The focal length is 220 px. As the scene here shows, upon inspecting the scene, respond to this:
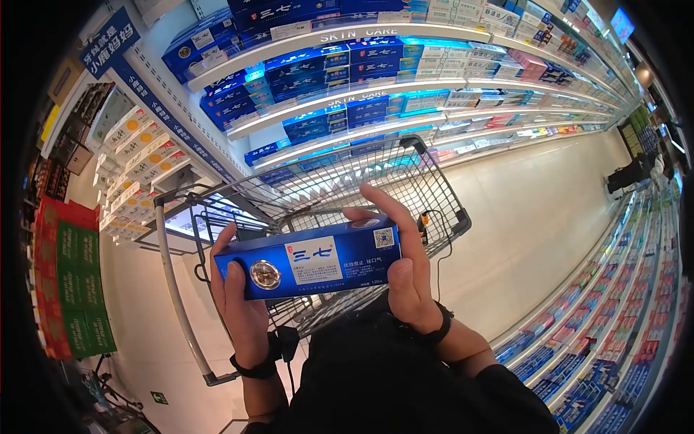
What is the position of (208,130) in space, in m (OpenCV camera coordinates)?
(-0.415, -0.261, 0.474)

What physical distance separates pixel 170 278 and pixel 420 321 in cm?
53.8

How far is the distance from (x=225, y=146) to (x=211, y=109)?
144 mm

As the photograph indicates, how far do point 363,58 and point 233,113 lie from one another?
15.93 inches

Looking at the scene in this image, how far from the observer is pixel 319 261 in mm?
191

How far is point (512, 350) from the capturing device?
3.219 feet

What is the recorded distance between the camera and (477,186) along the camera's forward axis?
1485 millimetres

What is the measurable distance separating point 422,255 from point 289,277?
123 mm

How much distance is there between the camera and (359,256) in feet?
0.633

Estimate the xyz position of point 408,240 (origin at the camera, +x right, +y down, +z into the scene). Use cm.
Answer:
(4.3, 1.4, 18.7)

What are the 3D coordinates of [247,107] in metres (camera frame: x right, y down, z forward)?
(-0.324, -0.344, 0.526)

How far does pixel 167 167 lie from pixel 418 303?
2.346 feet

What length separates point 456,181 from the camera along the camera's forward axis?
1551 millimetres

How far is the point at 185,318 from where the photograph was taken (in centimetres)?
36.6

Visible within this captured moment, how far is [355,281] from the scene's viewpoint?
19.9cm

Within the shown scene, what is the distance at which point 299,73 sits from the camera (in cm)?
48.1

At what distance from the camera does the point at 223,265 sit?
0.195m

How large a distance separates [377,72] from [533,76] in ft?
2.816
